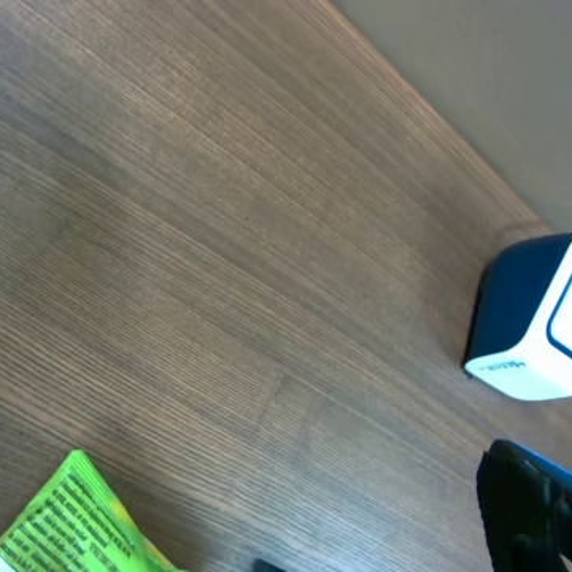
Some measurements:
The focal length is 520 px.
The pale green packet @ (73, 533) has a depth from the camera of 231 millimeters.
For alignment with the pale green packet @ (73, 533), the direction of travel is left.
